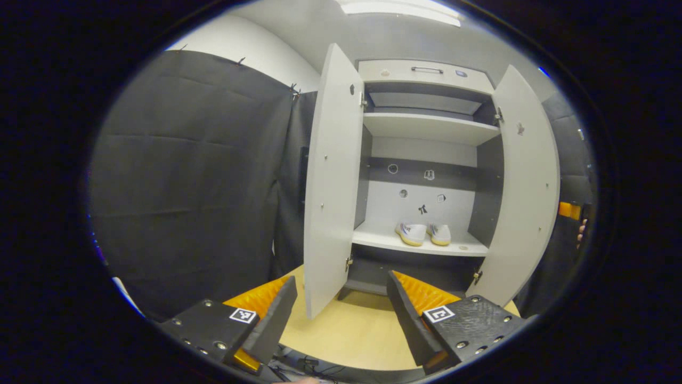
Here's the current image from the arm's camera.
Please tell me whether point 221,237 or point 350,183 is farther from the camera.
point 221,237
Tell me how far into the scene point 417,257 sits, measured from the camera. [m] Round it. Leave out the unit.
0.70
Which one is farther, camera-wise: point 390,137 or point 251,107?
point 251,107
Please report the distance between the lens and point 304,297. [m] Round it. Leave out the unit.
0.63
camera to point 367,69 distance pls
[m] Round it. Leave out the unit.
0.48
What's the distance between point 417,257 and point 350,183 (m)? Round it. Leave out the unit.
0.56
